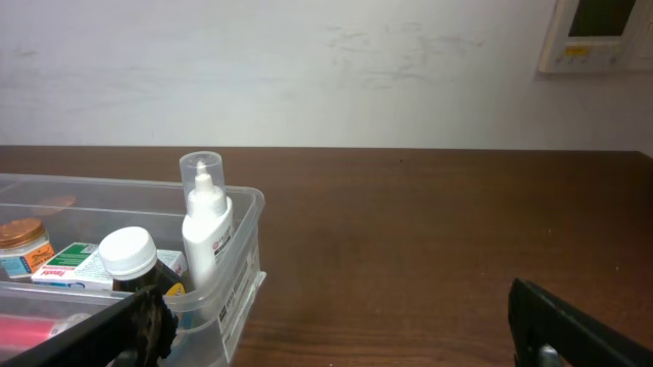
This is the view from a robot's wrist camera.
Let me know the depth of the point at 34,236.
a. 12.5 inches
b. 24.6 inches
a
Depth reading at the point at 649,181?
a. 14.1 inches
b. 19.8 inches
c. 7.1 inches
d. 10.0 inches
b
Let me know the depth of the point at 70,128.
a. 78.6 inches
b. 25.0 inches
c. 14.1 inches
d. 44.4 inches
b
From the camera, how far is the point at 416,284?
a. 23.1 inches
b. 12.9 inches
b
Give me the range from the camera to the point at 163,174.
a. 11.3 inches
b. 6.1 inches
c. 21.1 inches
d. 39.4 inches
c
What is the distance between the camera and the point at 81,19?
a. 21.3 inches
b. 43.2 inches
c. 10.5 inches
a
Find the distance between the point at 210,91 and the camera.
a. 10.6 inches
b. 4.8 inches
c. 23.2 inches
c
